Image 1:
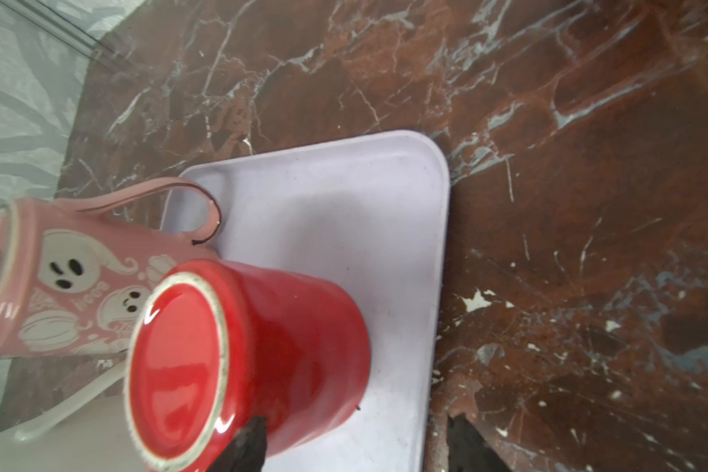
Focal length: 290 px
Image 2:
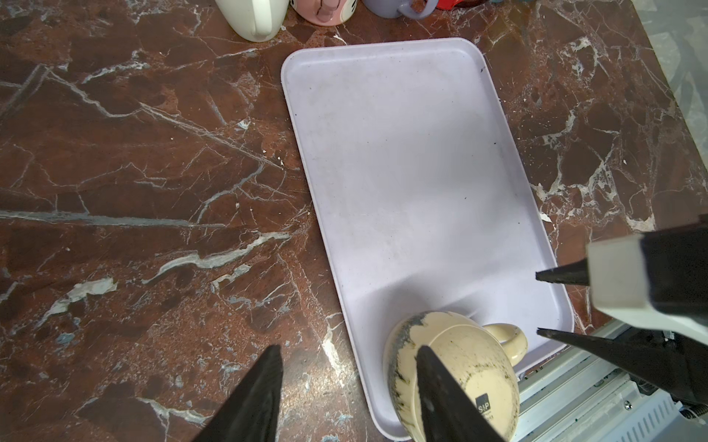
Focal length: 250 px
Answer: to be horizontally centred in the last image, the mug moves left.
